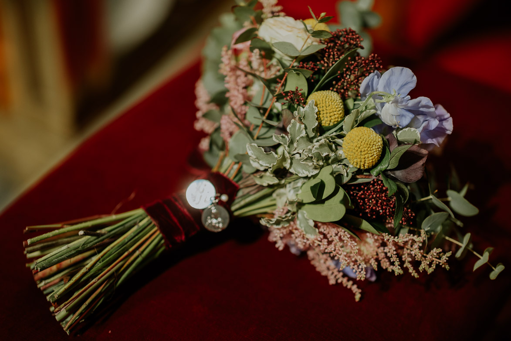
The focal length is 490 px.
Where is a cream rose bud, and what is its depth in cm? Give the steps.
Position in the image: (285, 32)
Edges: (260, 25), (319, 40)
Apparent span = √((319 − 260)² + (40 − 25)²) = 61 px
Physical span ≈ 4.6 cm
Depth = focal length × physical span ÷ apparent span = 490 × 4.6 ÷ 61 = 37.0 cm
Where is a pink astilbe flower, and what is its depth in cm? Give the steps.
Position in the image: (359, 252)
Edges: (268, 237), (446, 261)
Apparent span = √((446 − 268)² + (261 − 237)²) = 180 px
Physical span ≈ 13.5 cm
Depth = focal length × physical span ÷ apparent span = 490 × 13.5 ÷ 180 = 36.8 cm
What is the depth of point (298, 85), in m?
0.361
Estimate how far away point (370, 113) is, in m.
0.340
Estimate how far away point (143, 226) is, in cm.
39.6
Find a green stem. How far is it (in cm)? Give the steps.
Position in the image: (86, 225)
Edges: (26, 241), (143, 209)
Apparent span = √((143 − 26)² + (241 − 209)²) = 121 px
Physical span ≈ 9.5 cm
Depth = focal length × physical span ÷ apparent span = 490 × 9.5 ÷ 121 = 38.5 cm
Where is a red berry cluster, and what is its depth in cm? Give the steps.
Position in the image: (377, 202)
Edges: (346, 187), (412, 220)
Apparent span = √((412 − 346)² + (220 − 187)²) = 74 px
Physical span ≈ 5.2 cm
Depth = focal length × physical span ÷ apparent span = 490 × 5.2 ÷ 74 = 34.4 cm
